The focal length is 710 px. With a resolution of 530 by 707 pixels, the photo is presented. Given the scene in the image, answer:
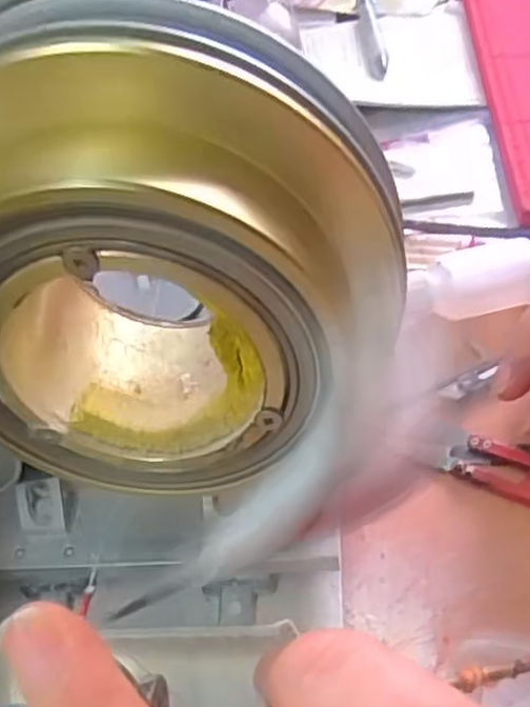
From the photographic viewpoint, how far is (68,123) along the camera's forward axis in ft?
0.47

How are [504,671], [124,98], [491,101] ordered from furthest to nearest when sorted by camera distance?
[491,101] → [504,671] → [124,98]

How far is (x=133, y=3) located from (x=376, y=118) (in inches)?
14.65

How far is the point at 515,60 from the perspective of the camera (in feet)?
1.66

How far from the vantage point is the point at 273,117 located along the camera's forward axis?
0.14 m

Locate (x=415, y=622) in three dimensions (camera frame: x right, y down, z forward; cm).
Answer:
(5.8, 10.4, 25.7)

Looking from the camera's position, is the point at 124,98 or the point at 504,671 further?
the point at 504,671

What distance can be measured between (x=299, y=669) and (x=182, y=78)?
105mm

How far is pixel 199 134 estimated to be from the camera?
0.472ft

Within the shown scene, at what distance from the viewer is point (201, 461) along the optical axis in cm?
18.5

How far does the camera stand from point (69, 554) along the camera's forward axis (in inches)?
9.99

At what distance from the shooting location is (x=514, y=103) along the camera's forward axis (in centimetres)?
47.1

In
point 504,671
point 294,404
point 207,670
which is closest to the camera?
point 294,404

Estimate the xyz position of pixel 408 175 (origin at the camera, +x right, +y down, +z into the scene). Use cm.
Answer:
(8.5, -9.9, 45.9)

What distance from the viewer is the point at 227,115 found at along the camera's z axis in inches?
5.58

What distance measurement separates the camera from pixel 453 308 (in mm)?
357

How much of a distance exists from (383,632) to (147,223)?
0.19 meters

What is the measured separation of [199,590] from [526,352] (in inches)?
6.09

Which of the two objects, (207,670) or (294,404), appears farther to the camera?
(207,670)

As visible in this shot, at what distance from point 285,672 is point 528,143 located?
394 millimetres

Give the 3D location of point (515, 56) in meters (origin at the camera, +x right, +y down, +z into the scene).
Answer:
(0.160, -0.182, 0.511)
